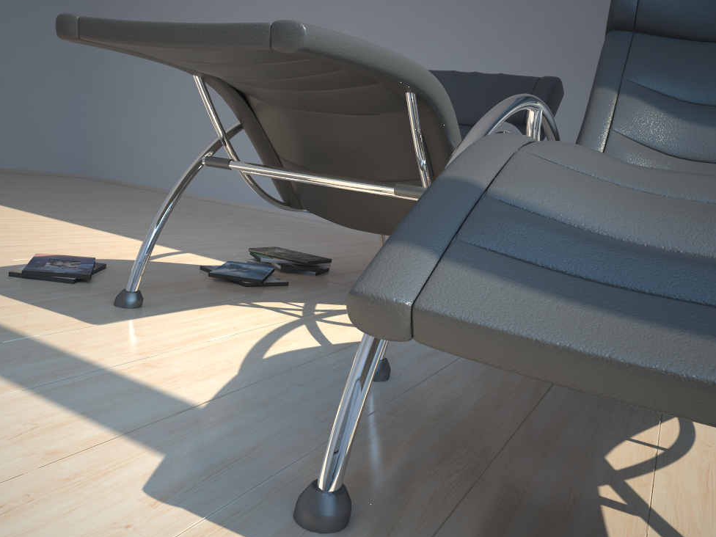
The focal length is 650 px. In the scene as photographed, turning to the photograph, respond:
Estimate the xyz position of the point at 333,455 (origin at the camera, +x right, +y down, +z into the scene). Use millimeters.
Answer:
(-32, 244, 848)

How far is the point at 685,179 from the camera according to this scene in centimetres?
88

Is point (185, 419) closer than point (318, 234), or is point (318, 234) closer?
point (185, 419)

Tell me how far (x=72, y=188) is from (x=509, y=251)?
5.19 m

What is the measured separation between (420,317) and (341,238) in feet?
12.0

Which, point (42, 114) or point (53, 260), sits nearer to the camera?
point (53, 260)

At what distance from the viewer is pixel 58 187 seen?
510 centimetres

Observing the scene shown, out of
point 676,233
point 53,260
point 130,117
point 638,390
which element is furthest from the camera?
point 130,117

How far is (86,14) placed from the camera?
20.4 ft

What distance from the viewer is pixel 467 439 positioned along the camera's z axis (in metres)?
1.19

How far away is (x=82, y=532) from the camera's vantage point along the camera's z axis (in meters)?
0.76

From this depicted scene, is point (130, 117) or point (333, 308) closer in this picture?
point (333, 308)

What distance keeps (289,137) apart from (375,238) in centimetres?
262

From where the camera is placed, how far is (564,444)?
123 centimetres

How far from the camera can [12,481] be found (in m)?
0.84

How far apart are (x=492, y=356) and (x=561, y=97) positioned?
2.47m

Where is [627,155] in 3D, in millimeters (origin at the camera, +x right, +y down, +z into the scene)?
(701, -295, 1688)

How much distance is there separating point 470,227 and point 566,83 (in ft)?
13.2

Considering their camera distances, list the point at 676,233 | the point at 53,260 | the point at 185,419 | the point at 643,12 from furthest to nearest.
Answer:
the point at 53,260 → the point at 643,12 → the point at 185,419 → the point at 676,233

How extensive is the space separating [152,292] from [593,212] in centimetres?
154

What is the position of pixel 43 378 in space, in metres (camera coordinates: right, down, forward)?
(-0.58, 0.20, 1.20)

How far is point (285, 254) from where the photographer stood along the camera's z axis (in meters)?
2.76

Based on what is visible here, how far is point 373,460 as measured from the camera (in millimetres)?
1049
